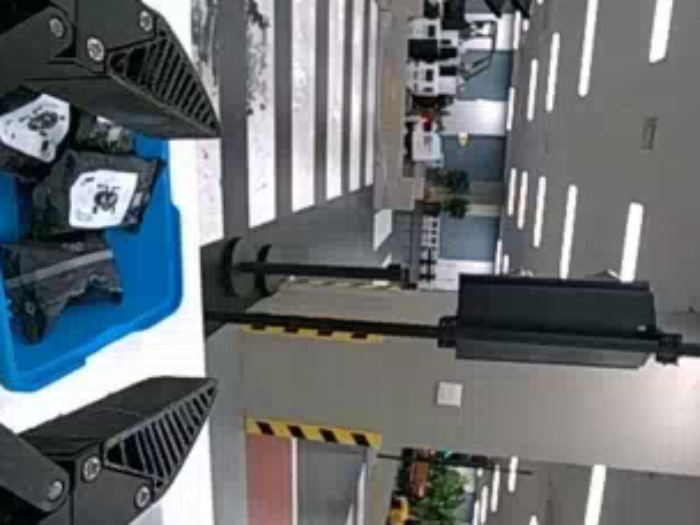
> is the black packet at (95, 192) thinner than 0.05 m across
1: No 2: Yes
1
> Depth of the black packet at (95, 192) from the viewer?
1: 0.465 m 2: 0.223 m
1
